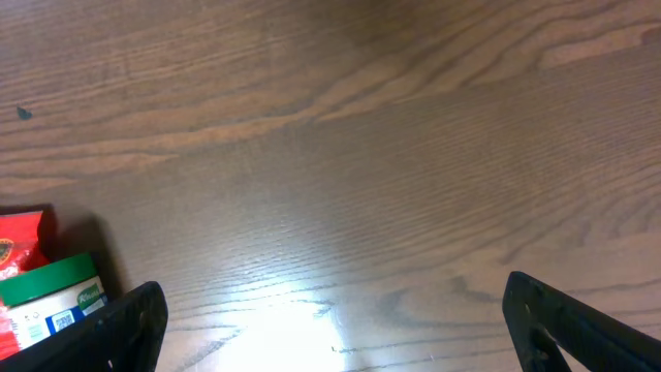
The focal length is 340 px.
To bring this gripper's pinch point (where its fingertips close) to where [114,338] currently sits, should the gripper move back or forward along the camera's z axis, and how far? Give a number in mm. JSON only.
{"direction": "back", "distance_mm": 21}

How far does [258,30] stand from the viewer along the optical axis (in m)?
0.32

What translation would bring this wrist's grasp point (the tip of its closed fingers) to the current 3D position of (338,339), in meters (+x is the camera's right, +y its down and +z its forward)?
(0.011, 0.121, 0.242)

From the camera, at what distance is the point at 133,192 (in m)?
0.33

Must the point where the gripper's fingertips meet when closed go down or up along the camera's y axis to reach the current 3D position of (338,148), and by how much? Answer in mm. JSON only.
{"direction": "up", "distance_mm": 70}

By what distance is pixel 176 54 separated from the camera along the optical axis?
0.32 m

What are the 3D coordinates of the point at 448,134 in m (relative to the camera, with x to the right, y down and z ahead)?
(0.118, -0.049, 0.327)

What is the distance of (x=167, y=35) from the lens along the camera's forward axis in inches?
12.73

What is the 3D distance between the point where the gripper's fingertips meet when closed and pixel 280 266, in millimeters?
247

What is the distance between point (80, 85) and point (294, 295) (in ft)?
0.97

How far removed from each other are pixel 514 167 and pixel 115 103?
39.8cm

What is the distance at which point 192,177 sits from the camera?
0.33 metres

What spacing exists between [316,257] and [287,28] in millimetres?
225

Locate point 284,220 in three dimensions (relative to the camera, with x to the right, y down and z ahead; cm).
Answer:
(-4.2, 3.6, 33.1)

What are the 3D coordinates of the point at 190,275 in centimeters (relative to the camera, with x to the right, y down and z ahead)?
(-13.7, 9.1, 33.4)

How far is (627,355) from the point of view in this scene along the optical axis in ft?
0.19

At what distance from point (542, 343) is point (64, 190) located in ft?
1.32

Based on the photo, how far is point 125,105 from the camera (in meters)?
0.33

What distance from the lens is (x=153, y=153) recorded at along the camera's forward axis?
329 millimetres

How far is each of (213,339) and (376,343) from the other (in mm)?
165

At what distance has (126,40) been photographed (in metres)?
0.32

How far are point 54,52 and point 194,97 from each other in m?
0.14
